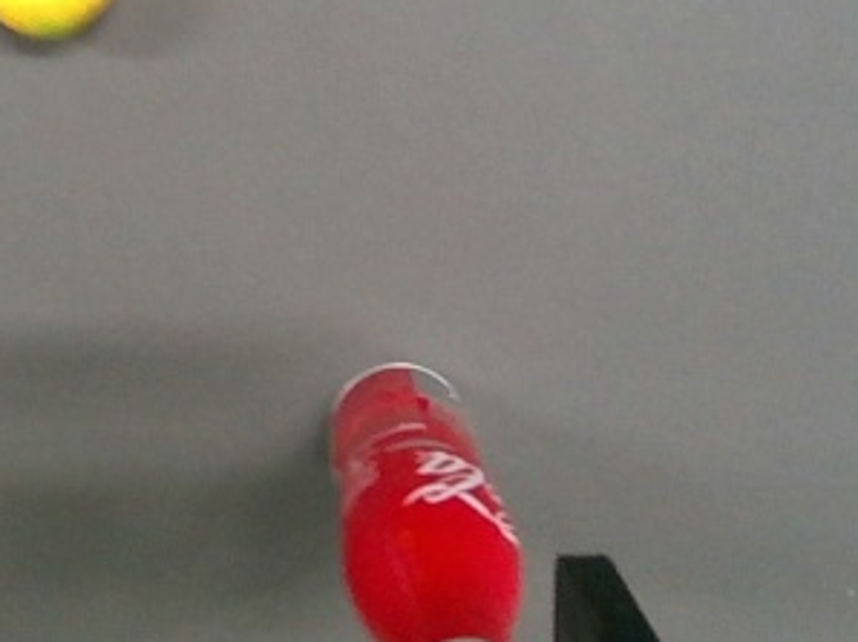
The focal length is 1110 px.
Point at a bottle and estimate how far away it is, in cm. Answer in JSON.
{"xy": [427, 534], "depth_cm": 28.7}
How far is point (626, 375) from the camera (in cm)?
41.8
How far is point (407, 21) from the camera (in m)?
0.39
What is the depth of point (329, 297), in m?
0.41
